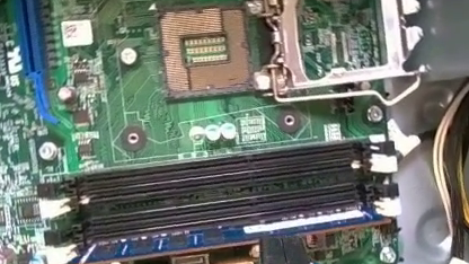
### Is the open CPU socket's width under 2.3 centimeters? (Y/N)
N

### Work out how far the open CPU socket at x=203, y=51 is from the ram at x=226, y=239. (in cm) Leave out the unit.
8.7

